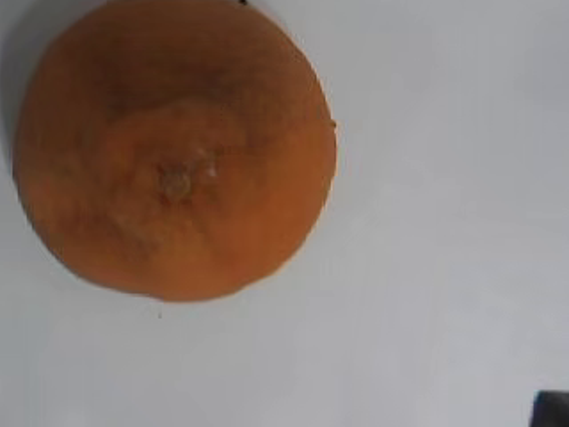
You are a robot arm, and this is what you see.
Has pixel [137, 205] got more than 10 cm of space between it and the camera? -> Yes.
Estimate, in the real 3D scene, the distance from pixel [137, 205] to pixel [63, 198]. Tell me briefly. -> About 3 cm, straight-line.
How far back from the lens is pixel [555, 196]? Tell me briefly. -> It's 28 cm away.
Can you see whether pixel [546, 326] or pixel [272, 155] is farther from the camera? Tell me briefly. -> Pixel [546, 326] sits farther back.
